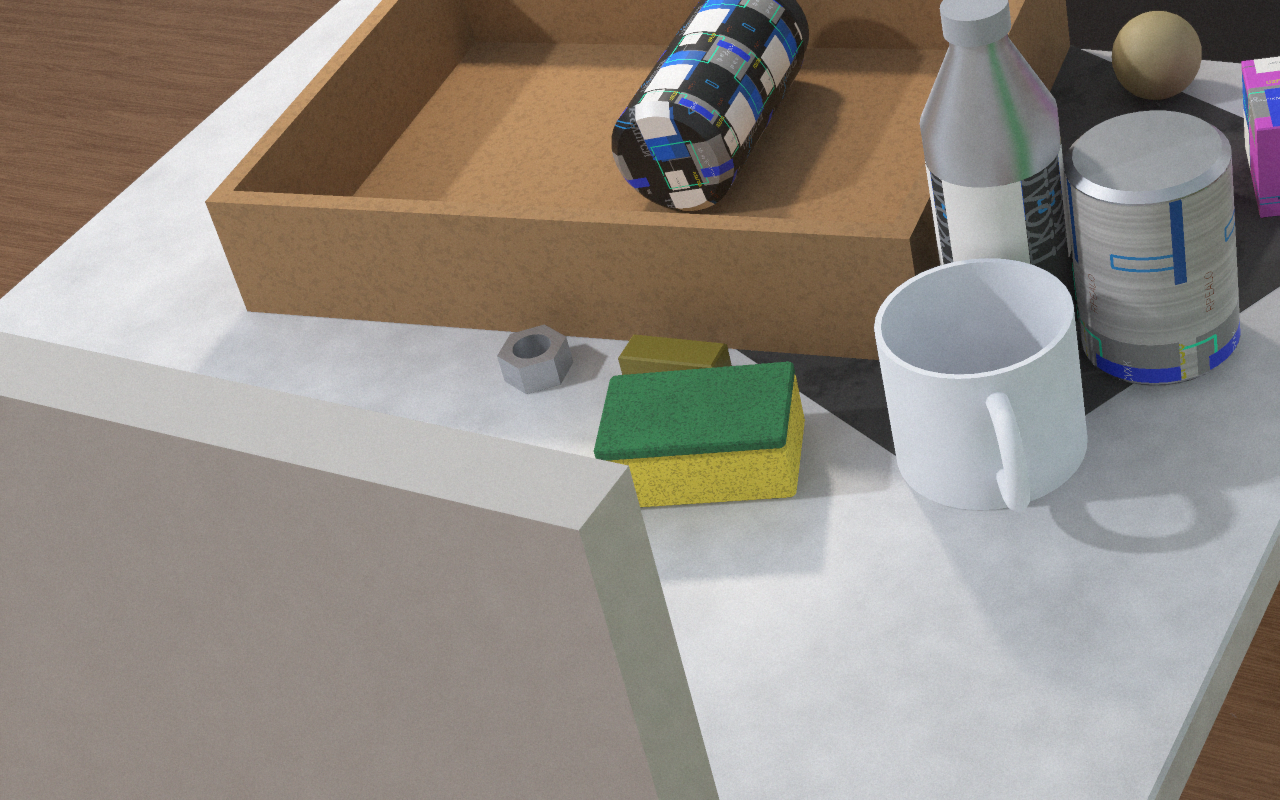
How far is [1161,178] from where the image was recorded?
0.979m

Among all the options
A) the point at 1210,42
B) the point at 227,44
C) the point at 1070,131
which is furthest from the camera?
the point at 227,44

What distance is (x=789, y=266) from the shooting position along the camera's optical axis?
3.550ft

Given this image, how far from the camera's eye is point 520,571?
0.451 meters

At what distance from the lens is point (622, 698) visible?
0.462 meters

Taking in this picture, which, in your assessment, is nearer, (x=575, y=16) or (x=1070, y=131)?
(x=1070, y=131)

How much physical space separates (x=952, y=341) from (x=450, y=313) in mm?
290

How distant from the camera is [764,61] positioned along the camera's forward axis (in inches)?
48.87

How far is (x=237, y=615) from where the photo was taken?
0.522 metres

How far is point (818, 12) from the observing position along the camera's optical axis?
1.331m

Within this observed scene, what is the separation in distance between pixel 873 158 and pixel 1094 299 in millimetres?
244

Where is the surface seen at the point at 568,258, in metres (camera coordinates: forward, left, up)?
(1.134, 0.037, 0.072)

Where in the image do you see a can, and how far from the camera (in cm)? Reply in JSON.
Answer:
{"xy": [1154, 246], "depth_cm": 98.7}

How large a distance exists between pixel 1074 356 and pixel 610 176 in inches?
15.06

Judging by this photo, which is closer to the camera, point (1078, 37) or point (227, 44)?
point (1078, 37)

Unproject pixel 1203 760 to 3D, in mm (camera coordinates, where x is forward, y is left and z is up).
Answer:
(1641, -417, -267)

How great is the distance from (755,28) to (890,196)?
130 mm

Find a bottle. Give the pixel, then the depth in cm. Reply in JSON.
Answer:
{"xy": [995, 150], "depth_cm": 98.4}

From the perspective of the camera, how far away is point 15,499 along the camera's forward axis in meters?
0.540
